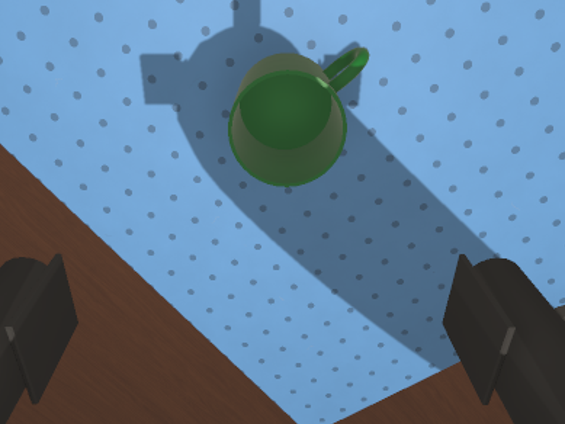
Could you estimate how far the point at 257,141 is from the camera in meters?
0.452

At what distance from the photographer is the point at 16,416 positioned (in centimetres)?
192.1

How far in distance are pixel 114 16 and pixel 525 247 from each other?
463 mm

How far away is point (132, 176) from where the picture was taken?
0.473 meters

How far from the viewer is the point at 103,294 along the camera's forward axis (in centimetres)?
165.2

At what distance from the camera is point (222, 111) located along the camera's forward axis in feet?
1.463

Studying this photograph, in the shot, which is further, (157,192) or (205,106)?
(157,192)

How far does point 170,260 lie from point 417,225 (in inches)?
10.52

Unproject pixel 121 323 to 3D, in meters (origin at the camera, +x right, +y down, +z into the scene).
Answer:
(-0.597, 0.410, 1.709)

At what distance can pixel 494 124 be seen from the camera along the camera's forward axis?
455 mm

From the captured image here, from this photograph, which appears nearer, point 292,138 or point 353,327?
point 292,138

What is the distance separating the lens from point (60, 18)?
409mm

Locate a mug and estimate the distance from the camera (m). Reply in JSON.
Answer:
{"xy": [291, 116], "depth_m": 0.445}

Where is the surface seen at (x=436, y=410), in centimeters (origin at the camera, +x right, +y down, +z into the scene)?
(61.9, 80.0, 191.0)

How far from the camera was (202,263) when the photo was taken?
0.518 meters

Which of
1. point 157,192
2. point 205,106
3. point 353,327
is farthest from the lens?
point 353,327

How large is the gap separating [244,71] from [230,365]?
1555 mm

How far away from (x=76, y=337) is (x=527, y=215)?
1.680m
